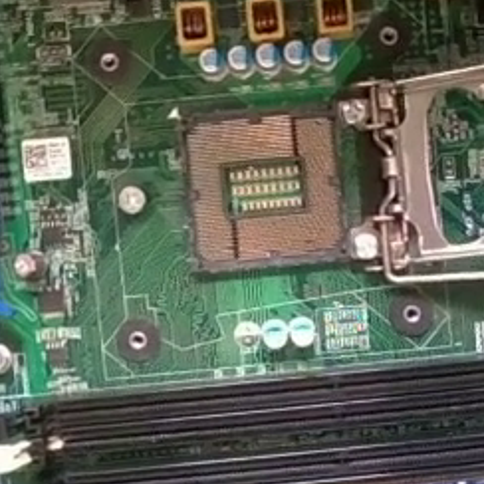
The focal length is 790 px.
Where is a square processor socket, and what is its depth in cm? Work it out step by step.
Location: (264, 181)
Edges: (188, 197), (338, 184)
Size in the image = √((338 - 188)² + (197 - 184)²) = 151 px
Actual size ≈ 4.0 cm
Distance from the camera = focal length · actual size / size in the image = 790 · 4.0 / 151 = 20.9 cm
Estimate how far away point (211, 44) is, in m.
0.204
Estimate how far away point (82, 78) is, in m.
0.211
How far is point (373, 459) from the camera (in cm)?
21.3
